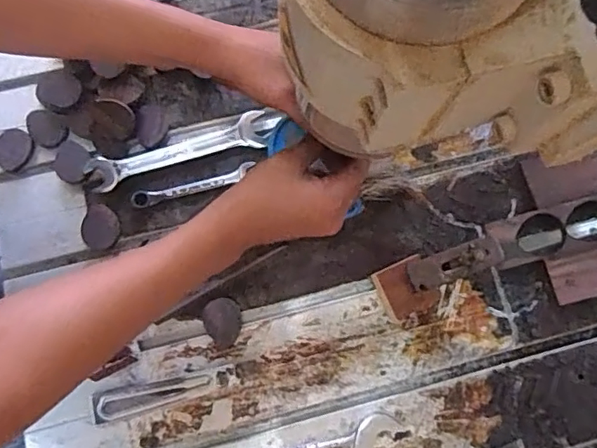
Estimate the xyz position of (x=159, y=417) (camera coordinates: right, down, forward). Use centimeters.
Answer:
(-13.1, 18.1, 53.7)

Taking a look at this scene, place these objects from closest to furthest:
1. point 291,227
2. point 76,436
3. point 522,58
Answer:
1. point 522,58
2. point 291,227
3. point 76,436

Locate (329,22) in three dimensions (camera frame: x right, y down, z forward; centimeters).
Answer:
(1.2, -8.1, 21.9)

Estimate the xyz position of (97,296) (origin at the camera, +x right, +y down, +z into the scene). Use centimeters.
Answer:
(-14.6, 5.2, 40.8)

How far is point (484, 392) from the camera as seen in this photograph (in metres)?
0.549

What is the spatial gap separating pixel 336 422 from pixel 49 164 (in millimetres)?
386

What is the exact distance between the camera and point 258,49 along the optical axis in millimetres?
415

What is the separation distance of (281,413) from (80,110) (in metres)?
0.367

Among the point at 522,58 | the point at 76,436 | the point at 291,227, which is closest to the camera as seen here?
the point at 522,58

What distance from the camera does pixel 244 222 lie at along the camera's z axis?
438 millimetres

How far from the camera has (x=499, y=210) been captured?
1.887ft

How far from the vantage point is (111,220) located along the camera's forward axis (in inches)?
22.15

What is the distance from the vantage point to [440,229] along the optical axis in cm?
57.2

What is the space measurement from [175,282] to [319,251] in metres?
0.181

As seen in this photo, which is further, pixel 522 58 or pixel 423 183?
pixel 423 183

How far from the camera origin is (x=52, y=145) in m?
0.575

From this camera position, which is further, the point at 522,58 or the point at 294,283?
the point at 294,283

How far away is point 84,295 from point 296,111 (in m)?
0.207

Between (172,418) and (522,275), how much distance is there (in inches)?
14.46

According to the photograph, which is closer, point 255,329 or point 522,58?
point 522,58

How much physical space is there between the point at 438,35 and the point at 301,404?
0.419 metres

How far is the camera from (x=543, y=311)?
0.560 metres

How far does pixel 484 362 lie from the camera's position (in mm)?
554
